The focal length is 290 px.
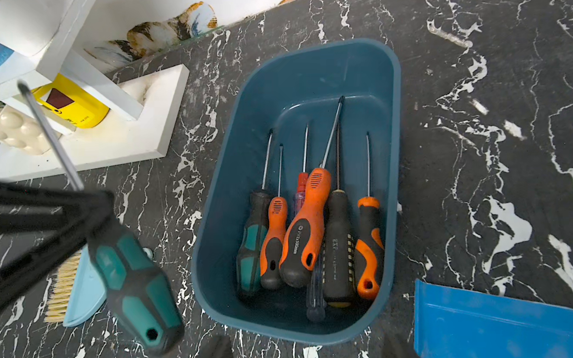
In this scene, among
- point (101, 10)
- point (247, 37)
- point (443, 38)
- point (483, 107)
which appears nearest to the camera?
point (483, 107)

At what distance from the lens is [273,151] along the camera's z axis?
1.131 ft

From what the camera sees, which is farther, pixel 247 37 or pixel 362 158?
pixel 247 37

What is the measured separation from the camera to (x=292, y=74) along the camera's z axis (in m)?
0.324

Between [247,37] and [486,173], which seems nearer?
[486,173]

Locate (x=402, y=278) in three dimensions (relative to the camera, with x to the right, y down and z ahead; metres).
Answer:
(0.098, 0.078, 0.234)

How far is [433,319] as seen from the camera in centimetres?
20.9

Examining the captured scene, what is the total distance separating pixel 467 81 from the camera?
278 mm

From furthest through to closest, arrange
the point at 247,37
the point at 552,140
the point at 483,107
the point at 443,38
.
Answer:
the point at 247,37 → the point at 443,38 → the point at 483,107 → the point at 552,140

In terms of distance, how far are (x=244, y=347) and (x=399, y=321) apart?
0.142m

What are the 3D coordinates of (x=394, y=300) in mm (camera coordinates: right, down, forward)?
(89, 93, 231)

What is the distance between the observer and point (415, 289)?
0.215 meters

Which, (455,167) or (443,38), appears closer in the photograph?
(455,167)

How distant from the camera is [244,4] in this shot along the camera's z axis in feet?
1.711

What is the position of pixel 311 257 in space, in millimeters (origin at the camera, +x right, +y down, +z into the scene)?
(21, 60, 238)

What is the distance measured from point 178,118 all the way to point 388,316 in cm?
39.2

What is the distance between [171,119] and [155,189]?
0.353 feet

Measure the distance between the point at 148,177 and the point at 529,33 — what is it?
48.6cm

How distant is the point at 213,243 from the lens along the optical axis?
26.9 centimetres

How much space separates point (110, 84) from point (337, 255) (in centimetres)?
40.1

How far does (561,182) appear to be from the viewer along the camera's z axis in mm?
211

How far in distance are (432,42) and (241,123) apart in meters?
0.229

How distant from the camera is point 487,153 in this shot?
9.58 inches
